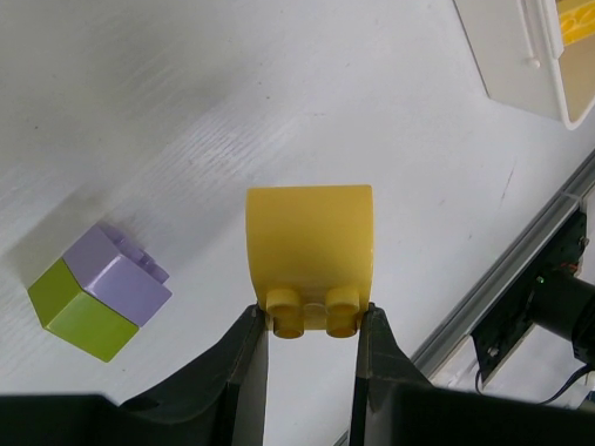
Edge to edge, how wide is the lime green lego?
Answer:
1.9 centimetres
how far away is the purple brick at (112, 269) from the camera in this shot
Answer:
17.1 centimetres
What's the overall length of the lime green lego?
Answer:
4.2 centimetres
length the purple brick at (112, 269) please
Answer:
4.3 centimetres
